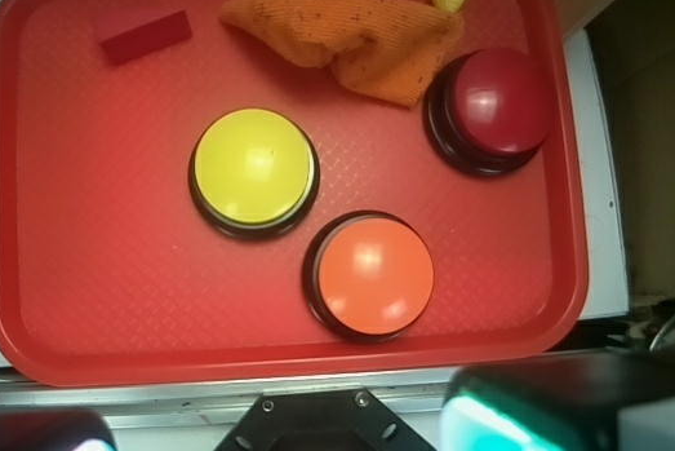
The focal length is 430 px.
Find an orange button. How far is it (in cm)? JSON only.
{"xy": [369, 273], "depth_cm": 25.4}
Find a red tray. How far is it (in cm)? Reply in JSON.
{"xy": [87, 313], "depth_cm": 28.5}
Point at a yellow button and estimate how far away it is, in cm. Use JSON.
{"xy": [254, 168], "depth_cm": 25.2}
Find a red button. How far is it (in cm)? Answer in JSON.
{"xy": [491, 105], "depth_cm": 25.6}
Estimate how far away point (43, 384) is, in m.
0.282
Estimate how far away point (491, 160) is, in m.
0.268
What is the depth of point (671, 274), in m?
0.272
